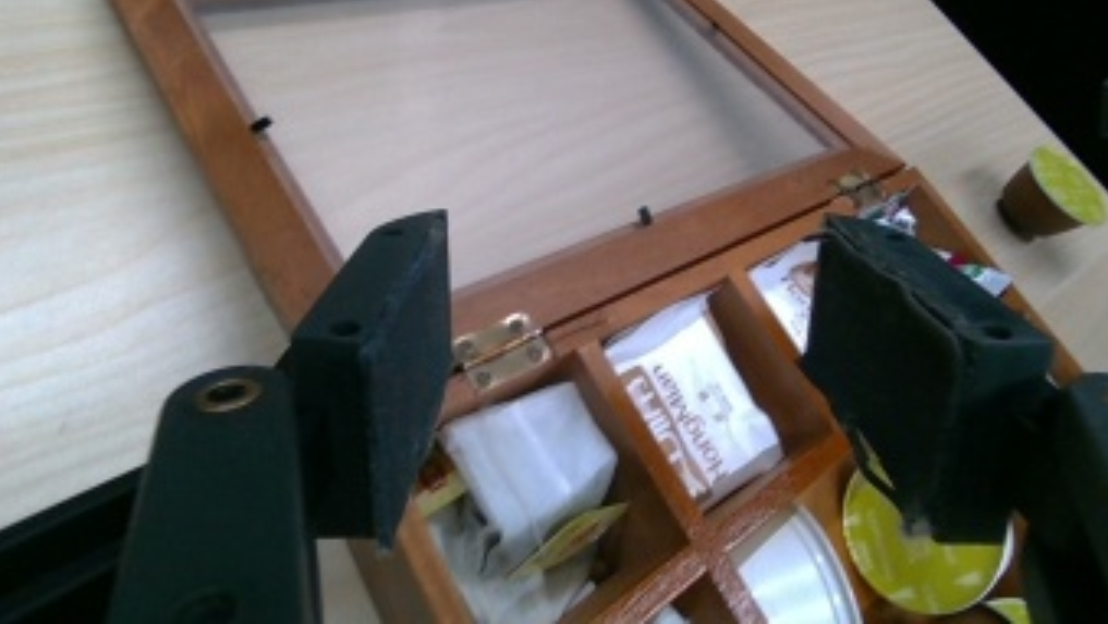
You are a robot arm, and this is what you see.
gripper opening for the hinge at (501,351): 1.5 centimetres
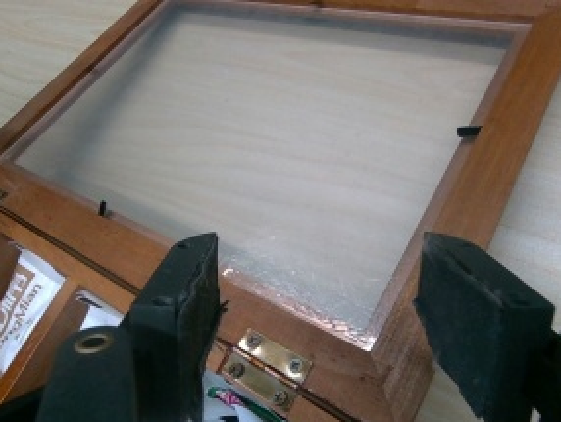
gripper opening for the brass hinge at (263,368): 1.6 centimetres
